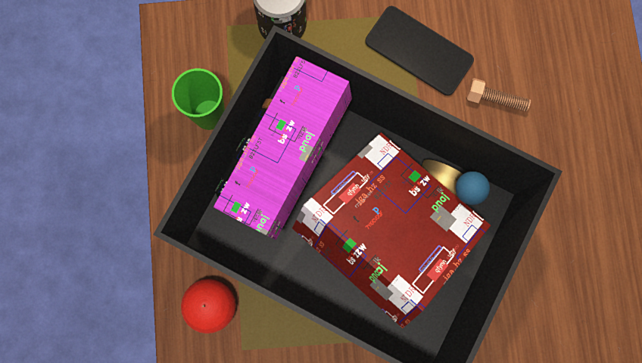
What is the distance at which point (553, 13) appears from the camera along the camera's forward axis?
102.0 cm

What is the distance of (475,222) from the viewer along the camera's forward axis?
836 mm

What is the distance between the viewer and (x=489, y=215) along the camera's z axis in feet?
3.15

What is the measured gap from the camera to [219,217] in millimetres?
954

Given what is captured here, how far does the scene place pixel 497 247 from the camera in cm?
90.0

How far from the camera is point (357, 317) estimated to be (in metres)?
0.93

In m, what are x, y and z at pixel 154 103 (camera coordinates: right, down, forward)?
(-0.249, -0.116, 0.986)

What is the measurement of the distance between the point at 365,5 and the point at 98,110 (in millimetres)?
999

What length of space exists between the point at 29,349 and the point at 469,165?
4.133 ft

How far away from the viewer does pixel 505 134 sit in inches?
38.79

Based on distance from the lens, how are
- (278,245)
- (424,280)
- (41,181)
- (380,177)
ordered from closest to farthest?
(424,280) → (380,177) → (278,245) → (41,181)

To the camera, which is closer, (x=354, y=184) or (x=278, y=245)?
(x=354, y=184)

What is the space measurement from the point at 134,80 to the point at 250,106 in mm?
985

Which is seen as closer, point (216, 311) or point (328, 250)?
point (328, 250)

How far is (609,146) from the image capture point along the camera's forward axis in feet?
3.23

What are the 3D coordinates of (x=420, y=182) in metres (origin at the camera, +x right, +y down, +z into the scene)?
(0.128, 0.001, 0.845)

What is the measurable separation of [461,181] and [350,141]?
20.5cm

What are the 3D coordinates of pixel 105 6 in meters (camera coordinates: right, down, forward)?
(-0.593, -0.482, 1.812)

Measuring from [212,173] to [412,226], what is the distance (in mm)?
276

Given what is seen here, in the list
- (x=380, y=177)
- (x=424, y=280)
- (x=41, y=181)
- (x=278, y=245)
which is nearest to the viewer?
(x=424, y=280)

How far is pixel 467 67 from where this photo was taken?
3.259 feet

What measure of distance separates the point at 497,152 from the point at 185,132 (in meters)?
0.45

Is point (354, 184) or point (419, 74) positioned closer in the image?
point (354, 184)
